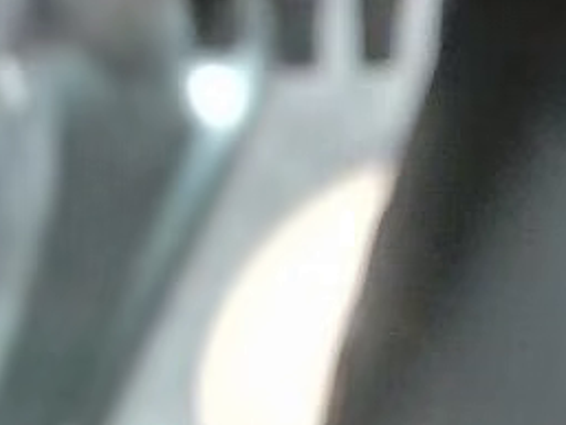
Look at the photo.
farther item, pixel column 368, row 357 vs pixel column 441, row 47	Pixel column 368, row 357
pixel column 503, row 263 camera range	70 millimeters
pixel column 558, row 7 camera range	55 millimeters
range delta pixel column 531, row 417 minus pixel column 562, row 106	29 millimeters
